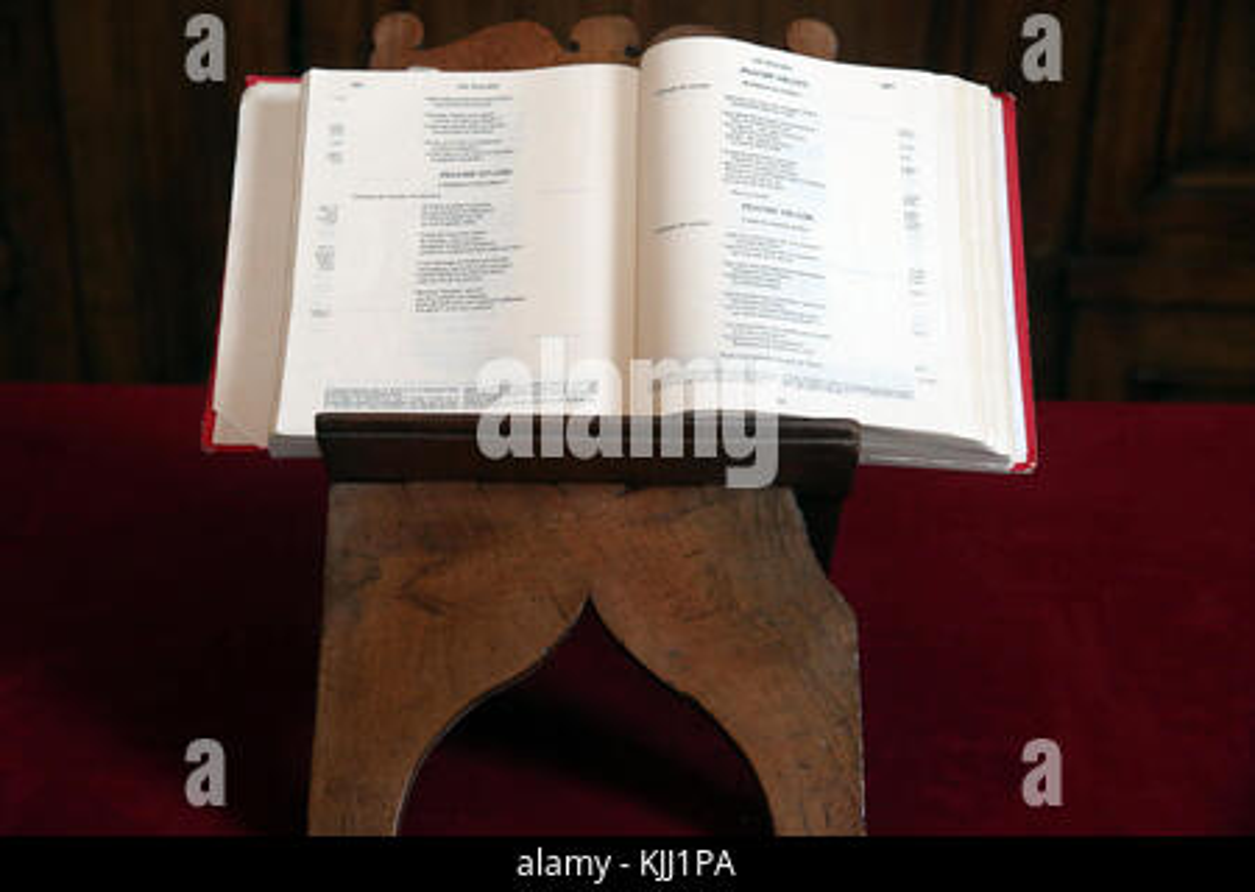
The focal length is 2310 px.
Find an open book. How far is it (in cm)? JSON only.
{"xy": [631, 249], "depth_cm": 106.3}
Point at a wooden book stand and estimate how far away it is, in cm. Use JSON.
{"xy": [573, 550], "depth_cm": 100.5}
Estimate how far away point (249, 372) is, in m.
1.072
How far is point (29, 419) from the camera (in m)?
1.390
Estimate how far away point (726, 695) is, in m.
0.974
